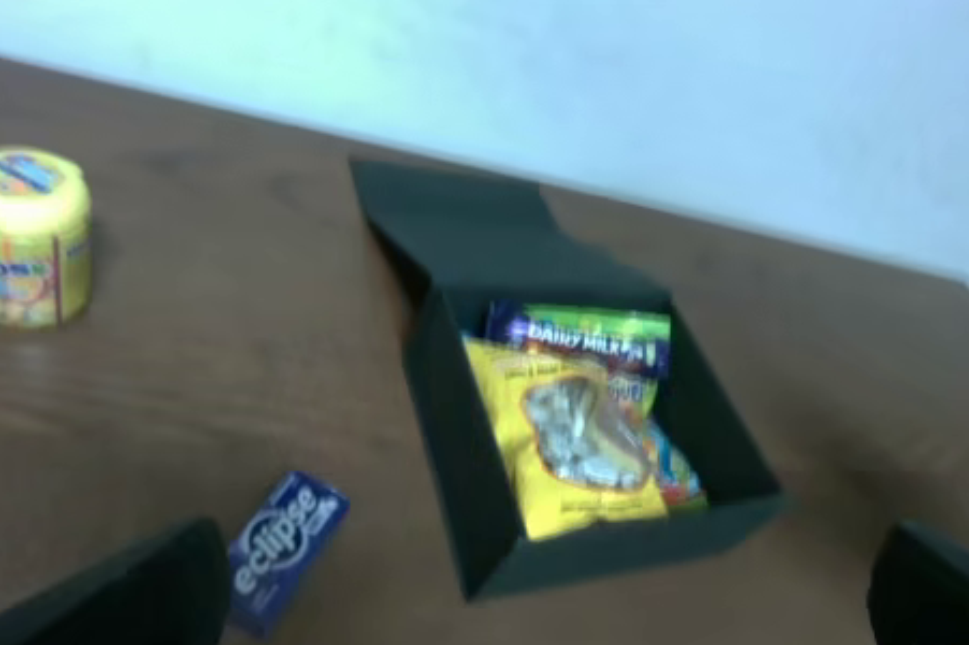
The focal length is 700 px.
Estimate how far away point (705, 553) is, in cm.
47.5
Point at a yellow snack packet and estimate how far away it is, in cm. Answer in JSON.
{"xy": [570, 443], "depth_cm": 40.3}
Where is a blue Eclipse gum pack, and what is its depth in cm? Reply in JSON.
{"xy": [284, 536], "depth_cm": 35.5}
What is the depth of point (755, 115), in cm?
77.6
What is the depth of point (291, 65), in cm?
62.0
